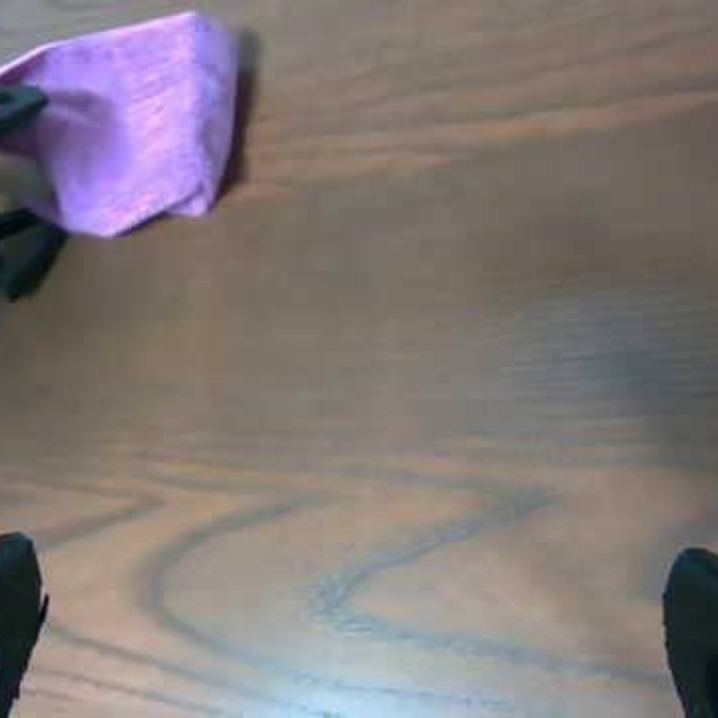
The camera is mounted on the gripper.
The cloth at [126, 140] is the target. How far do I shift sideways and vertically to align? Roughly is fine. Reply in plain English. 14 centimeters left and 3 centimeters up, roughly.
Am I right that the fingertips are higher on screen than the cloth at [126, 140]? No.
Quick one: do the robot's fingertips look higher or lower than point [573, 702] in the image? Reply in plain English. The robot's fingertips are higher in the image.
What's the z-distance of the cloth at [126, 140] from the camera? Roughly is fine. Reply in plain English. It's 39 centimeters away.
